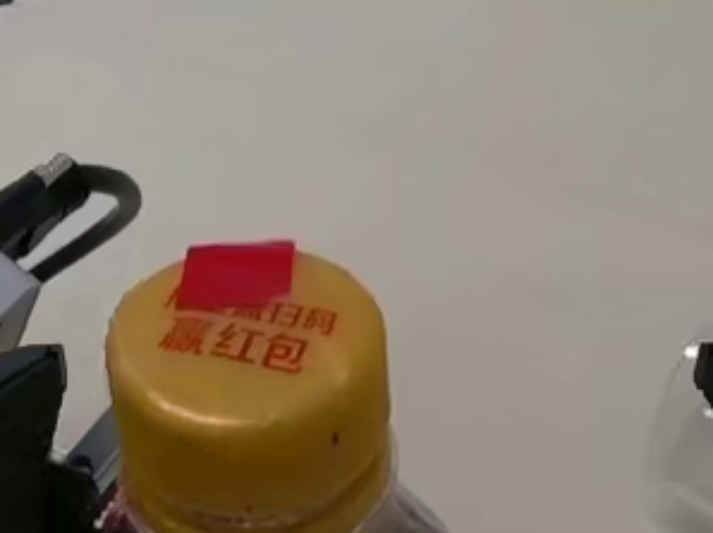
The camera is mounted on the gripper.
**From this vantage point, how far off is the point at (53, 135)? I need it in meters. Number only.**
0.496

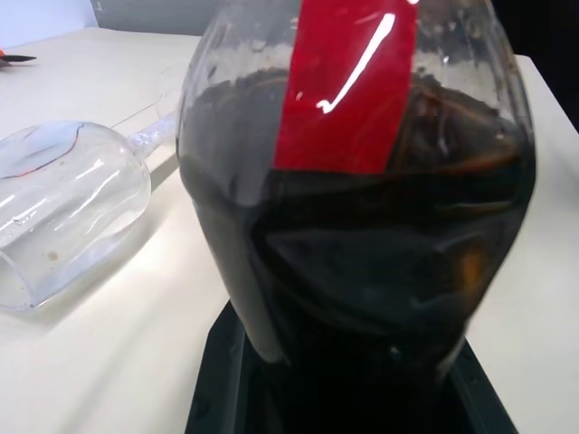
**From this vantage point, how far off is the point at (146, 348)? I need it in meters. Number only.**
0.143

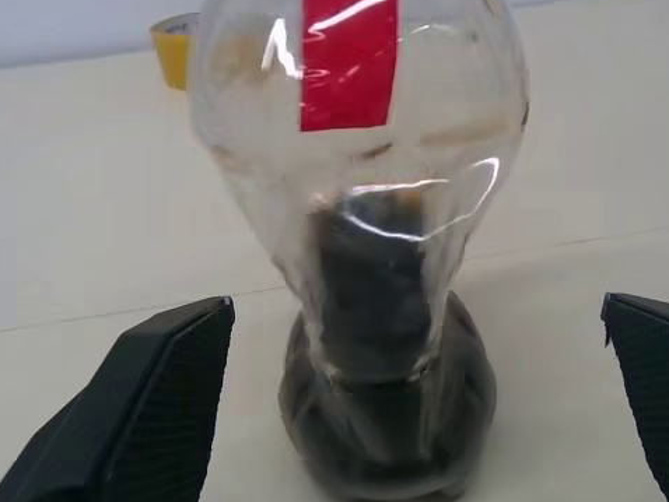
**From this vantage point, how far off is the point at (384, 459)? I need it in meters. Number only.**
0.116

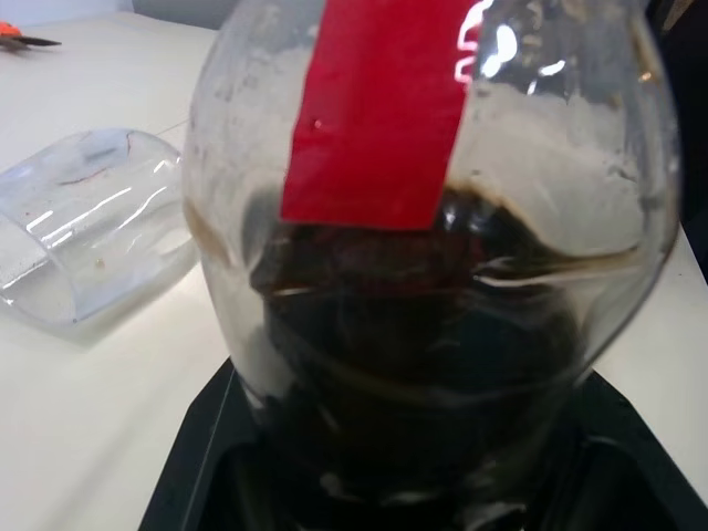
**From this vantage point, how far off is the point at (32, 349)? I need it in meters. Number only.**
0.172

